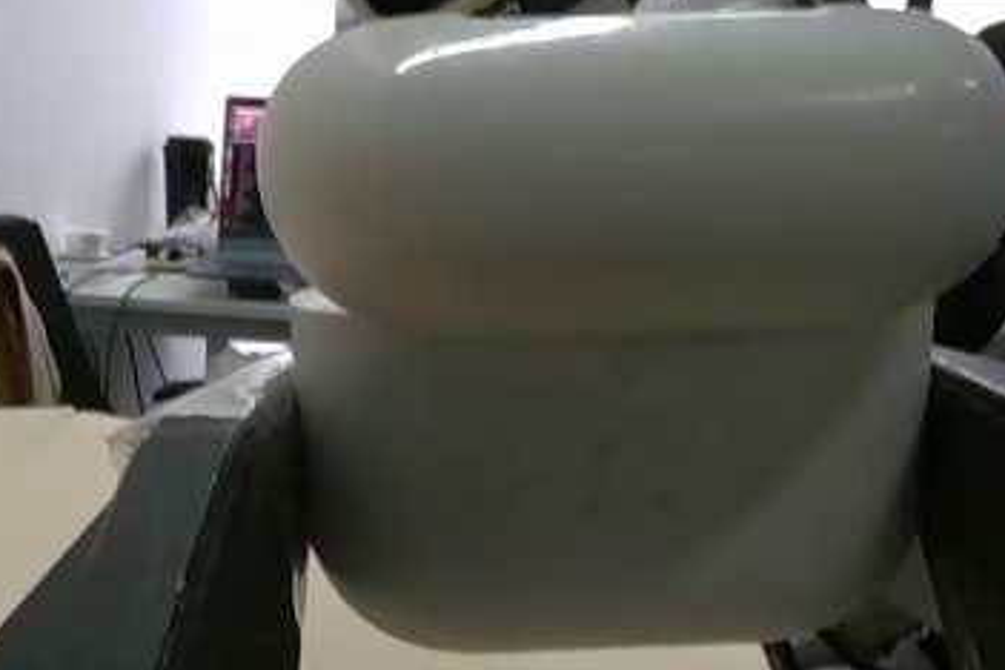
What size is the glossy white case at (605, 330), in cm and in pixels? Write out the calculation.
Real size ~ 5.2 cm
Edges: (294, 337), (929, 323)
Size in pixels = sqrt((929 - 294)**2 + (337 - 323)**2) = 635 px
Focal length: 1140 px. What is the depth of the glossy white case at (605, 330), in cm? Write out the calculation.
Depth = focal length * real size / size in pixels = 1140 * 5.2 / 635 = 9.3 cm
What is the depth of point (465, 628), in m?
0.09
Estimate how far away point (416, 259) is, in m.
0.08
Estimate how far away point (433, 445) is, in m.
0.09
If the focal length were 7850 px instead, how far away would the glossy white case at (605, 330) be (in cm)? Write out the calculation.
Depth = focal length * real size / size in pixels = 7850 * 5.2 / 635 = 64.3 cm
